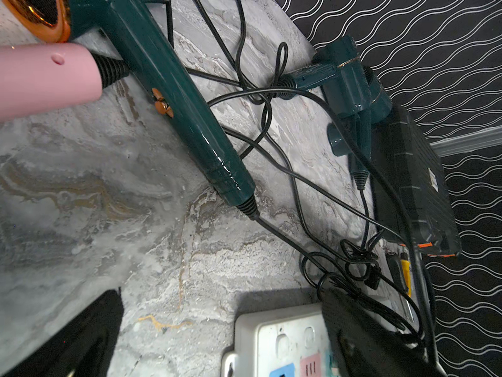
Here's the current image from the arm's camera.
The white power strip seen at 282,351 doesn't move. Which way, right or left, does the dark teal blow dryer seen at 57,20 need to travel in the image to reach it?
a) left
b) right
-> b) right
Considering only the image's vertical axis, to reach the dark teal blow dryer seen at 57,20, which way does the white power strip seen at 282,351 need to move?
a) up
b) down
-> a) up
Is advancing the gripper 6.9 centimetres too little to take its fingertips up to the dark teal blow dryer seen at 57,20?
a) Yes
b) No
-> a) Yes
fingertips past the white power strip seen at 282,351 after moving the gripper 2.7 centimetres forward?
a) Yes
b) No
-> b) No
